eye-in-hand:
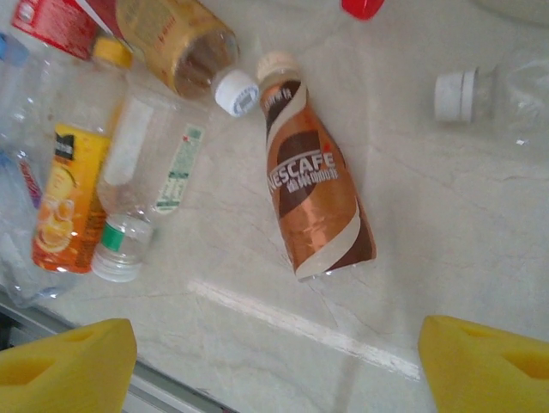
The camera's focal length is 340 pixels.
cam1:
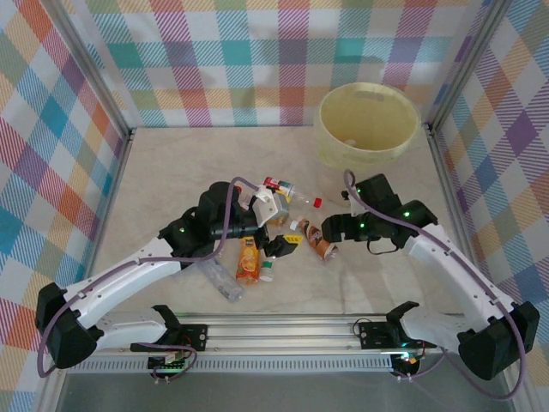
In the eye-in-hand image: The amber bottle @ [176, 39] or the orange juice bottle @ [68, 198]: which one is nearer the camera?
The amber bottle.

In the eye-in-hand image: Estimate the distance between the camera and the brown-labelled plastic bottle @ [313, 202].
8.1 in.

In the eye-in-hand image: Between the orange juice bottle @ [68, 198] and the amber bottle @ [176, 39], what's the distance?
6.2 in.

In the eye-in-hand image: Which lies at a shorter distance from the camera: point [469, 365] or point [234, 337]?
Point [469, 365].

